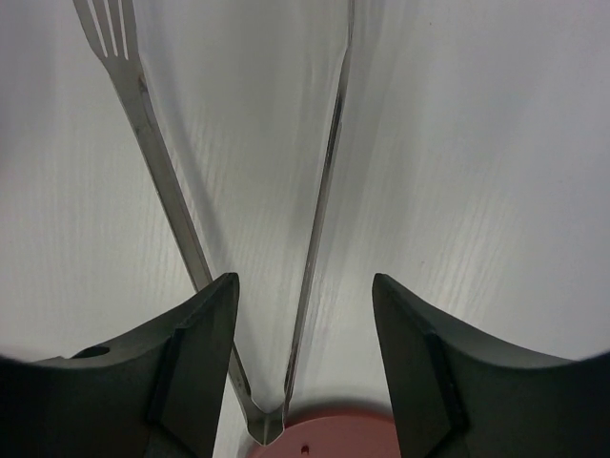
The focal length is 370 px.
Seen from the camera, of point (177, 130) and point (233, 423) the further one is point (233, 423).
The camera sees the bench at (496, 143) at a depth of 19 cm.
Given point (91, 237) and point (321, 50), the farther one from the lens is point (91, 237).
